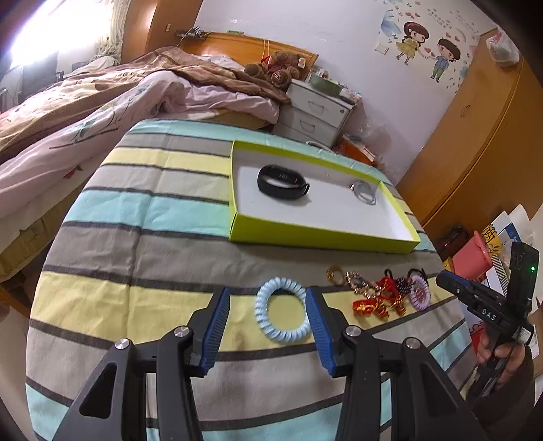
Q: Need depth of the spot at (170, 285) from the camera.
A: 14.3 centimetres
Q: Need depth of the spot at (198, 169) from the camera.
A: 24.6 centimetres
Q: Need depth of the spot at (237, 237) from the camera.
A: 18.8 centimetres
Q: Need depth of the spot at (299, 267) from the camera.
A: 19.7 centimetres
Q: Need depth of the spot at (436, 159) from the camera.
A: 89.5 centimetres
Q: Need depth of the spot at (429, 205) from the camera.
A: 81.8 centimetres
